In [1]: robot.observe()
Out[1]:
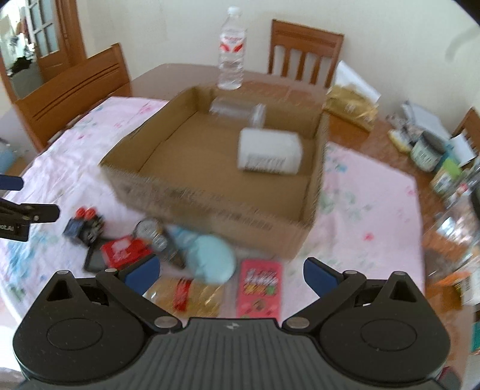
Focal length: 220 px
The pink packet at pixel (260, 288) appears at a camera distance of 22.2cm.
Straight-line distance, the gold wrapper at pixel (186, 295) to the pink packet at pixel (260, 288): 8.0cm.
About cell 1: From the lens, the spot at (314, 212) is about 20.1cm away.
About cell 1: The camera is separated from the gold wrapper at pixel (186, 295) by 18.4cm.
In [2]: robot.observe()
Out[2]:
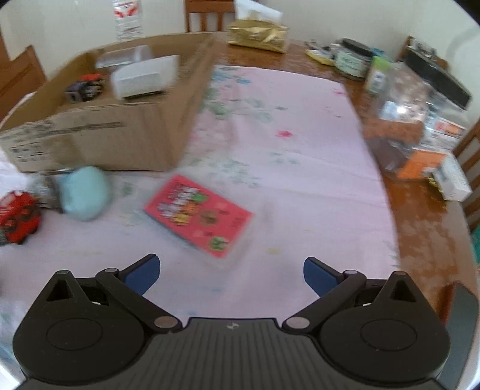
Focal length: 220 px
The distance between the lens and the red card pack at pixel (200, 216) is 17.0cm.
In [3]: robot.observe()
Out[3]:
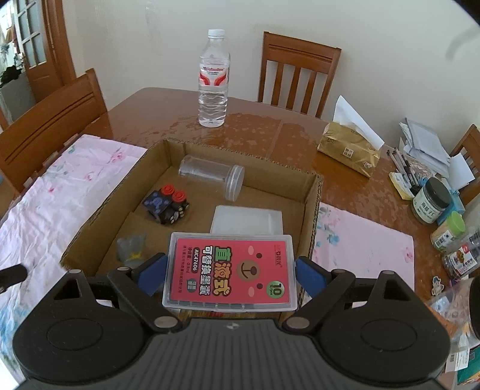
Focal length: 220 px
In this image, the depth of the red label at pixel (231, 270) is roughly 13.2cm.
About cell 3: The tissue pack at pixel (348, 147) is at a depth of 39.4cm.
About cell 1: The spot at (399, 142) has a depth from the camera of 41.0cm.
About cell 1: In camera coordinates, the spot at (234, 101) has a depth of 35.3cm.
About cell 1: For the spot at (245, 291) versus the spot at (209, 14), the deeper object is the spot at (209, 14).
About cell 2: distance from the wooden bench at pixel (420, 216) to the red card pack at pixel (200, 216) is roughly 23.9cm
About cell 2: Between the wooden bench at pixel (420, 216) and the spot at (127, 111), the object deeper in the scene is the wooden bench at pixel (420, 216).
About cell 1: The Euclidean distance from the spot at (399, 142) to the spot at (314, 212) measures 41.5cm.
